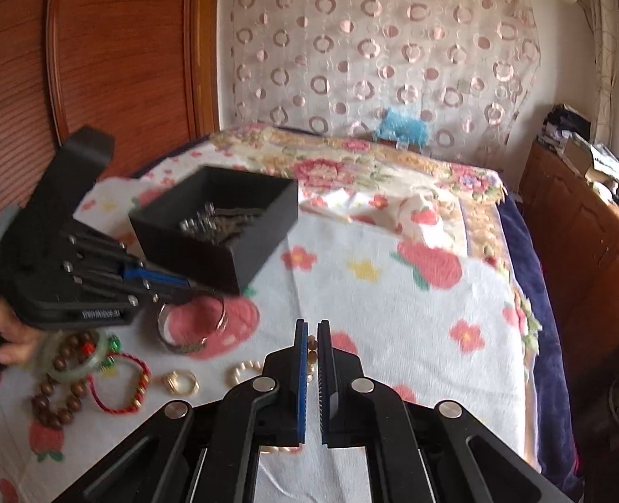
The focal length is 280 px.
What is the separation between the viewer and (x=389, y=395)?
0.232 ft

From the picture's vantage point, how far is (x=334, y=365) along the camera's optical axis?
8.9 cm

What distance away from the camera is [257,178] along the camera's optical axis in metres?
0.30

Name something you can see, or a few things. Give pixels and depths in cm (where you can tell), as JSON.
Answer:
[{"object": "wooden headboard", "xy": [109, 67], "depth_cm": 65.6}, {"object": "red cord bracelet", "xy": [127, 386]}, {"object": "gold ring", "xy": [182, 381]}, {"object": "jade bangle", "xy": [72, 359]}]

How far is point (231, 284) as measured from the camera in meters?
0.23

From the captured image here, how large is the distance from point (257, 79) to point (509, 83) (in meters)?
1.84

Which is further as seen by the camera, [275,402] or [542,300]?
[542,300]

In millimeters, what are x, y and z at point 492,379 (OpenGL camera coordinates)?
(147, -102, -174)

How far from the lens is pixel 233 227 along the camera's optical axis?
0.29 meters

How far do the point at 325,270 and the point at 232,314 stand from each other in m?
0.10

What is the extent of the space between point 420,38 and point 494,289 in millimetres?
1894

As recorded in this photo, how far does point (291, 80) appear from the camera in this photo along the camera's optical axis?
1.81m

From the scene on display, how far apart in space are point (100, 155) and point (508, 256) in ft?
3.17

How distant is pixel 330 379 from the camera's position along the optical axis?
0.08 m

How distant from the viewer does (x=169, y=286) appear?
19.7cm

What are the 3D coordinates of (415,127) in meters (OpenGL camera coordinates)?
(0.725, 0.858, -1.713)

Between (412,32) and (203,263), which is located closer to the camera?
(203,263)

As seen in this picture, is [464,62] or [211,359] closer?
[211,359]
